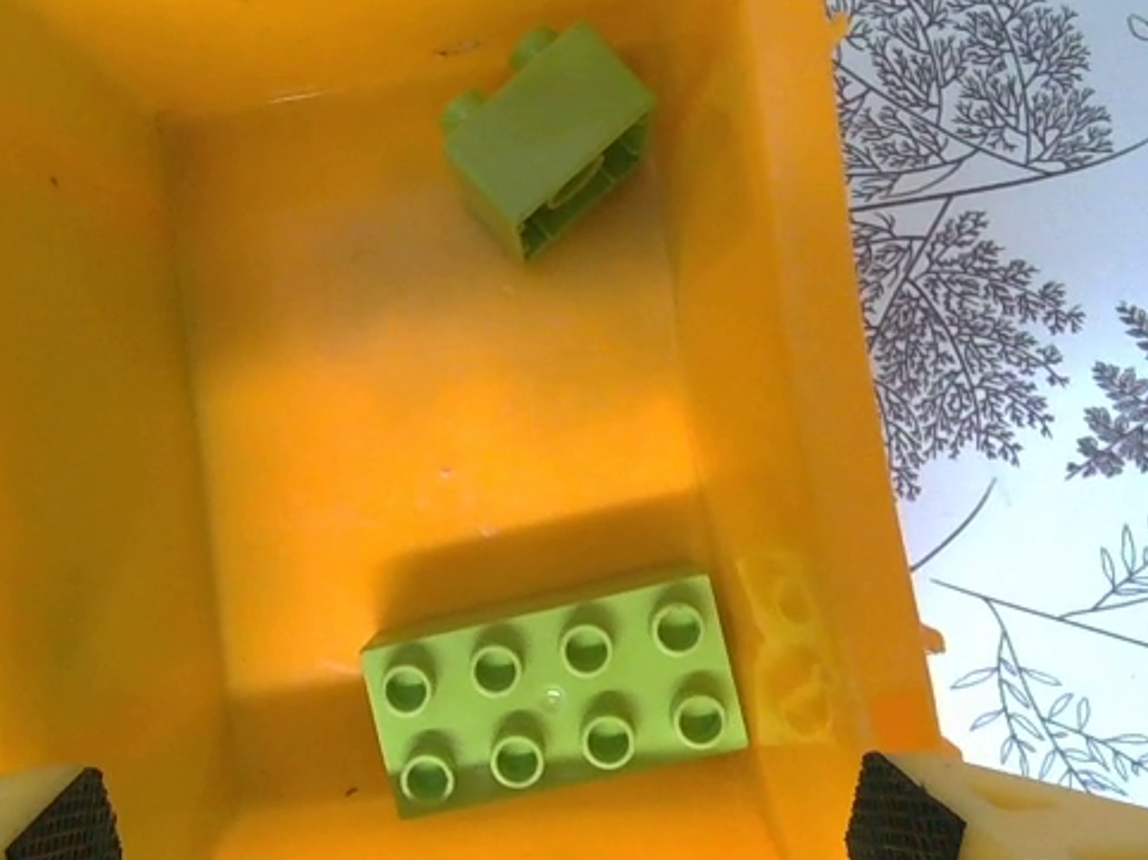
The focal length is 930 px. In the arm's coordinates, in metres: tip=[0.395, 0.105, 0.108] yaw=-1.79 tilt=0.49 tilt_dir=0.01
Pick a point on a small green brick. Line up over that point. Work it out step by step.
Small green brick: at (599, 682)
Where the gripper would land: (526, 667)
Gap right in the image ≈ 0.012 m
Gap up in the image ≈ -0.002 m
Image right, in the arm's axes = (cos(yaw), sin(yaw)) = (cos(-1.79), sin(-1.79)) = (-0.217, -0.976)
Image up, in the arm's axes = (-sin(yaw), cos(yaw)) = (0.976, -0.217)
Move = gap right · image right + gap up · image up = 0.012 · (-0.217, -0.976) + (-0.002) · (0.976, -0.217) = (-0.005, -0.011) m
Goal = tip + move = (0.395, 0.105) + (-0.005, -0.011) = (0.390, 0.094) m
Length of the move = √((-0.005)² + (-0.011)²) = 0.012 m
Lined up before the move (within 0.02 m)? 0.012 < 0.02, so yes
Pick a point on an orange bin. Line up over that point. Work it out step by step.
Orange bin: at (234, 408)
Where the gripper would land: (526, 667)
Gap right in the image ≈ -0.059 m
Gap up in the image ≈ 0.048 m
Image right, in the arm's axes = (cos(yaw), sin(yaw)) = (cos(-1.79), sin(-1.79)) = (-0.217, -0.976)
Image up, in the arm's axes = (-sin(yaw), cos(yaw)) = (0.976, -0.217)
Move = gap right · image right + gap up · image up = -0.059 · (-0.217, -0.976) + 0.048 · (0.976, -0.217) = (0.060, 0.047) m
Goal = tip + move = (0.395, 0.105) + (0.060, 0.047) = (0.455, 0.152) m
Length of the move = √(0.060² + 0.047²) = 0.076 m
Lined up before the move (within 0.02 m)? 0.076 ≥ 0.02, so no
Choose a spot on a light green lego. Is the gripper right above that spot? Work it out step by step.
Light green lego: at (541, 151)
Where the gripper would land: (526, 667)
Gap right in the image ≈ 0.004 m
Gap up in the image ≈ 0.086 m
Image right, in the arm's axes = (cos(yaw), sin(yaw)) = (cos(-1.79), sin(-1.79)) = (-0.217, -0.976)
Image up, in the arm's axes = (-sin(yaw), cos(yaw)) = (0.976, -0.217)
Move = gap right · image right + gap up · image up = 0.004 · (-0.217, -0.976) + 0.086 · (0.976, -0.217) = (0.083, -0.023) m
Goal = tip + move = (0.395, 0.105) + (0.083, -0.023) = (0.478, 0.082) m
Length of the move = √(0.083² + (-0.023)²) = 0.086 m
Lined up (within 0.02 m)? 0.086 ≥ 0.02, so no
